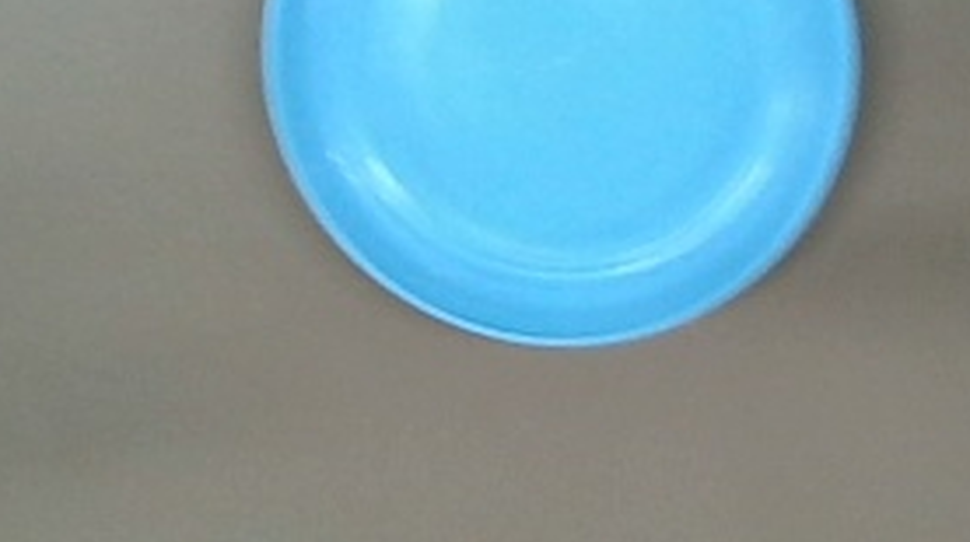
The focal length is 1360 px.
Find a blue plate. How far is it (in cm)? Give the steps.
Position in the image: (562, 64)
Edge pixels: (264, 55), (856, 55)
Size in pixels = 856 - 264 = 592 px
True size: about 20.0 cm
Depth = focal length * true size / size in pixels = 1360 * 20.0 / 592 = 45.9 cm
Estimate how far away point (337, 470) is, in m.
0.527
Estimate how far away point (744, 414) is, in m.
0.501
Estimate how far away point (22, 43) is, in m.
0.500
